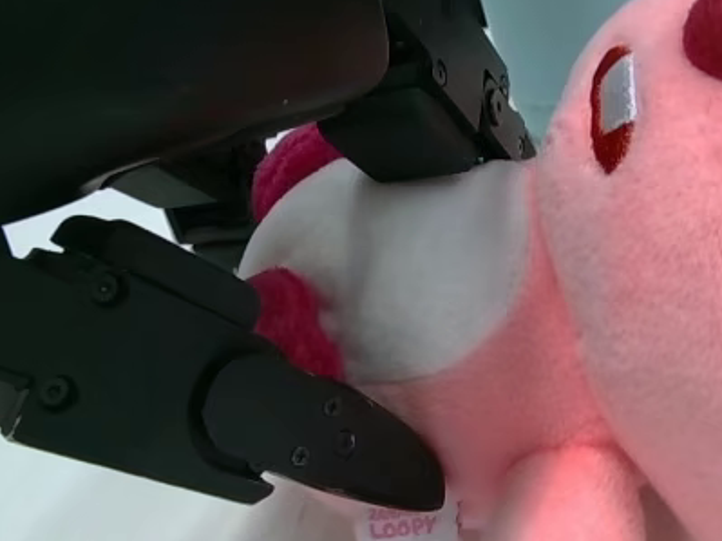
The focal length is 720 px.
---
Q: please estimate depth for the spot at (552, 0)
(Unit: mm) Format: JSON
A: {"value_mm": 233}
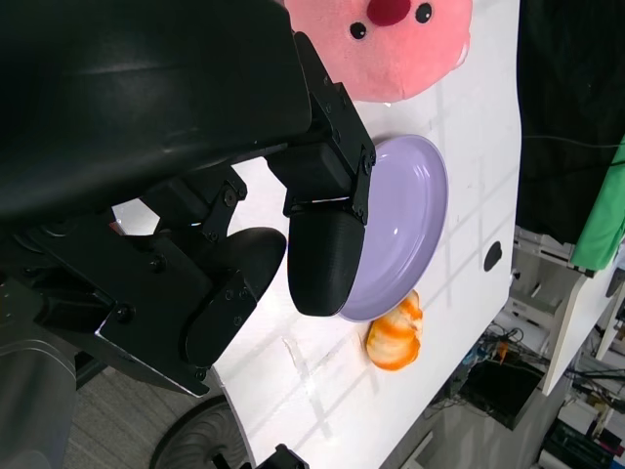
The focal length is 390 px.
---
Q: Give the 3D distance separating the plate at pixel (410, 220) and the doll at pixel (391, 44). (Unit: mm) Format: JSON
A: {"value_mm": 257}
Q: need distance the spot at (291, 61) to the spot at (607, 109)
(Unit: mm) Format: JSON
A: {"value_mm": 871}
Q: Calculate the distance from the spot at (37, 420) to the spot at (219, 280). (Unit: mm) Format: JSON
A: {"value_mm": 375}
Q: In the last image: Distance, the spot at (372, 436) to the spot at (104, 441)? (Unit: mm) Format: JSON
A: {"value_mm": 972}
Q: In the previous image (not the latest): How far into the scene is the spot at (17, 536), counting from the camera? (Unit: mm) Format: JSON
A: {"value_mm": 210}
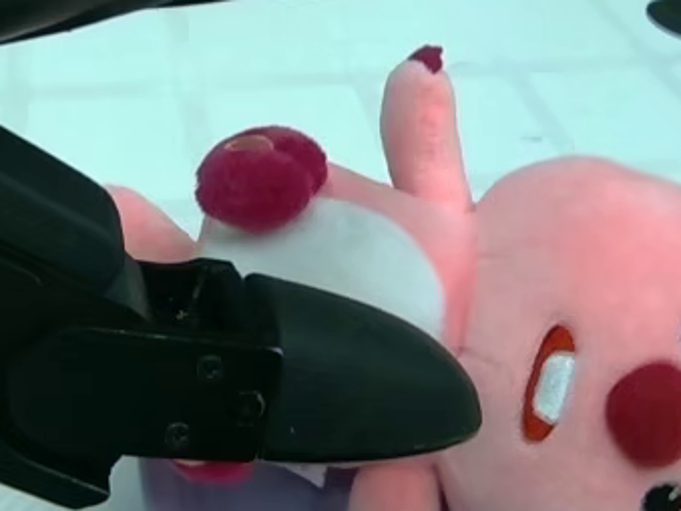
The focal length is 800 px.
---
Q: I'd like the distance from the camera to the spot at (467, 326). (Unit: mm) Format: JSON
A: {"value_mm": 213}
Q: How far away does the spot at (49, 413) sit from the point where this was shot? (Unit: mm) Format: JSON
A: {"value_mm": 93}
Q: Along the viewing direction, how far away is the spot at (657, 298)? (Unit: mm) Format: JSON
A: {"value_mm": 194}
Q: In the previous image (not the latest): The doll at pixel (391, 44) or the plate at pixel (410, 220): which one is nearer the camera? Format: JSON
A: {"value": "doll"}
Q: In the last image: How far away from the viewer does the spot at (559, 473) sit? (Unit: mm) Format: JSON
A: {"value_mm": 198}
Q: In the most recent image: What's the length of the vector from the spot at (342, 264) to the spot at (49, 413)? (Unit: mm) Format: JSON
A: {"value_mm": 126}
